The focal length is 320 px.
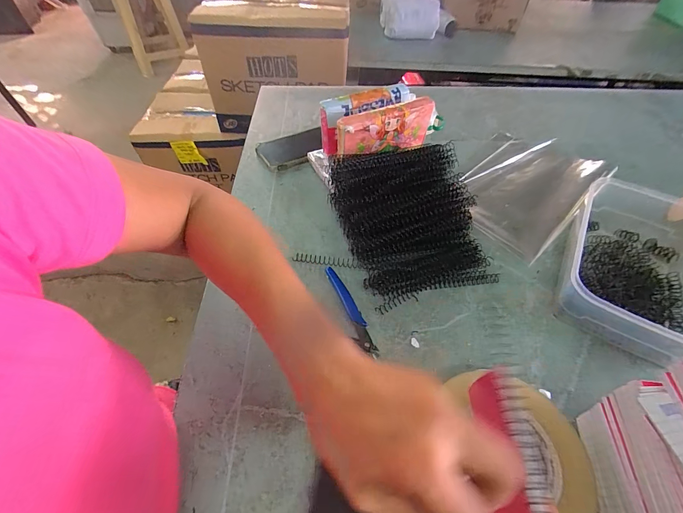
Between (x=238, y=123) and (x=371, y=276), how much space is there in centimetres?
106.9

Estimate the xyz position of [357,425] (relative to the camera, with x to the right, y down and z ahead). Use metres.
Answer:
(0.008, 0.083, 0.157)

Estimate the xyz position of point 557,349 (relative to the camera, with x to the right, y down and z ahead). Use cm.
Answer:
(24.8, 10.7, 36.6)

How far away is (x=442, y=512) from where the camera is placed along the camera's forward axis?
0.473 feet

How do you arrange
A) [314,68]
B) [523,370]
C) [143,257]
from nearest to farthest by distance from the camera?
[523,370] → [314,68] → [143,257]

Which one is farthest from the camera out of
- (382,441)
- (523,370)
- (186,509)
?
(523,370)

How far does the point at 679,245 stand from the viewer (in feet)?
1.49

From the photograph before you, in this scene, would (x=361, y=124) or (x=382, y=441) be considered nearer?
(x=382, y=441)

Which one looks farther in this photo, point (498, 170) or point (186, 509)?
point (498, 170)

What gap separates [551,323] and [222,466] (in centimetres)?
39.1

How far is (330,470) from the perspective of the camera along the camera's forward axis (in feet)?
0.54

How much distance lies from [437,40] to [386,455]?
68.87 inches

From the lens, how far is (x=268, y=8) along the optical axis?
112.2 centimetres

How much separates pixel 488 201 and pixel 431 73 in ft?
3.25

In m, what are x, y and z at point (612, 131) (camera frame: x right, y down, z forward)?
(0.574, -0.264, 0.675)

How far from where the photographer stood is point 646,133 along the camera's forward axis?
679 millimetres

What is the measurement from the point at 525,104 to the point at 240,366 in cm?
84.8

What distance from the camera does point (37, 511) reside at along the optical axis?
0.14m

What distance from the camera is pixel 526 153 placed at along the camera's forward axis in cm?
62.0

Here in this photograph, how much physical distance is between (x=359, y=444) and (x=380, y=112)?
1.444ft

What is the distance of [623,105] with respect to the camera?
731 mm

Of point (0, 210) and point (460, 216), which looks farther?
point (460, 216)

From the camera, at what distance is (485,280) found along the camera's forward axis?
419 mm
